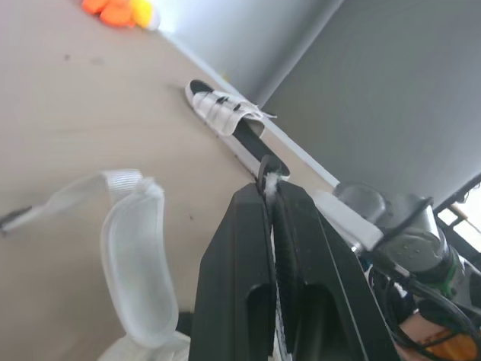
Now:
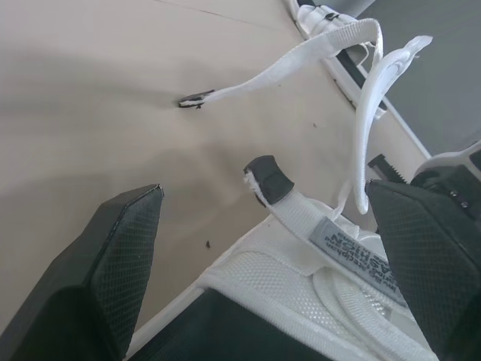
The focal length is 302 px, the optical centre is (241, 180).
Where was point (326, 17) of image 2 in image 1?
[218, 101]
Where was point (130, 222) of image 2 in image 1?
out of view
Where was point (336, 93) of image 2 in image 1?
[238, 167]
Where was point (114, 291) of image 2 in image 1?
on the gripper
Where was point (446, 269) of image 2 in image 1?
on the gripper
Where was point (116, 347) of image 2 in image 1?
on the gripper
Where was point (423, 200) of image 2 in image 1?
on the gripper
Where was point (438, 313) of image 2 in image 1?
on the gripper
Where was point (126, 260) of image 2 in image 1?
on the gripper
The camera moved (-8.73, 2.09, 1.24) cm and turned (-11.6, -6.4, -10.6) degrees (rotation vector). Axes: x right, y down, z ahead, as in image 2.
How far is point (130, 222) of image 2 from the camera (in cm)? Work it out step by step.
In image 1: out of view, so can't triangulate
Estimated depth ≈ 7.4 cm
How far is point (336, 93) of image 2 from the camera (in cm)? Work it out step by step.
In image 1: (238, 167)
Lens distortion: small
Without the rotation = (238, 167) rotated by (11.6, 6.4, 10.6) degrees = (281, 107)
Disparity in x = 281 - 336 = -55 px
Pixels from centre = 281 - 241 = 40 px
Depth = (focal length · move right - pixels from centre · move ahead) / disparity = (302 · (-8.73) - 40 · 1.24) / (-55) = (-2636.46 - 49.6) / (-55) = -2686.06 / (-55) = 48.8 cm
